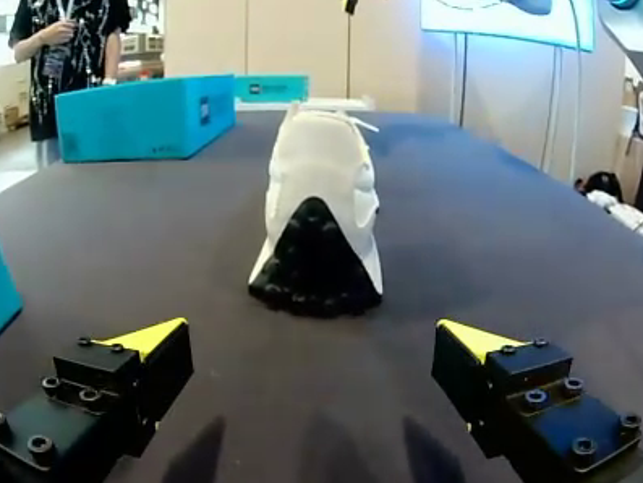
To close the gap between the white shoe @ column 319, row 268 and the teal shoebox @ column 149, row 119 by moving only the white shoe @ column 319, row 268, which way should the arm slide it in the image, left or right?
Left

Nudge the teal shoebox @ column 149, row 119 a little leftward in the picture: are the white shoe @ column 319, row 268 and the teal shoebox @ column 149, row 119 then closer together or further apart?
Further apart

